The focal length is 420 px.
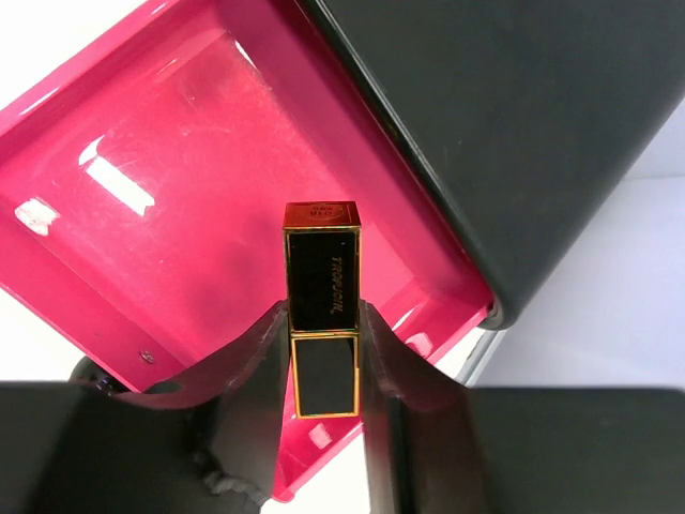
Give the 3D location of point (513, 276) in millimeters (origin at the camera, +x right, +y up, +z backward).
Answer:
(68, -5, -167)

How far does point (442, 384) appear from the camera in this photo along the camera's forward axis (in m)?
0.077

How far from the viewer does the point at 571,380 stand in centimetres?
39.6

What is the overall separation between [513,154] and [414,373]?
107mm

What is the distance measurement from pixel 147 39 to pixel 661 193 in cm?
52.4

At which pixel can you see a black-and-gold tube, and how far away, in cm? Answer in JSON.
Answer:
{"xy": [323, 311], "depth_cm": 12.8}

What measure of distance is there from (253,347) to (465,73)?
0.113m

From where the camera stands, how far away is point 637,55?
182 mm

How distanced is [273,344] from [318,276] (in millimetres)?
24

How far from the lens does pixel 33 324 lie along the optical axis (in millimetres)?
246

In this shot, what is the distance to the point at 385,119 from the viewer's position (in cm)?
13.3

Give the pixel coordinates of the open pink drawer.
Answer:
[194,193]

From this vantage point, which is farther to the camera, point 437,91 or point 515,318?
point 515,318

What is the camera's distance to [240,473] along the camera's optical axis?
0.080 meters

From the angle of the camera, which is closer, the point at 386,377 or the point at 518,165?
the point at 386,377

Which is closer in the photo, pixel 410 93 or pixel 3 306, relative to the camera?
pixel 410 93

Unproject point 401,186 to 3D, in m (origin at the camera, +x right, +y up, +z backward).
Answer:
(0.026, 0.034, -0.185)

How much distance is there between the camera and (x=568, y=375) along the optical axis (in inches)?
15.72

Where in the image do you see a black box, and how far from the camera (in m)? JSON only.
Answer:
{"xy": [514, 129], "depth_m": 0.155}

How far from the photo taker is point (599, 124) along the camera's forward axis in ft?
0.578
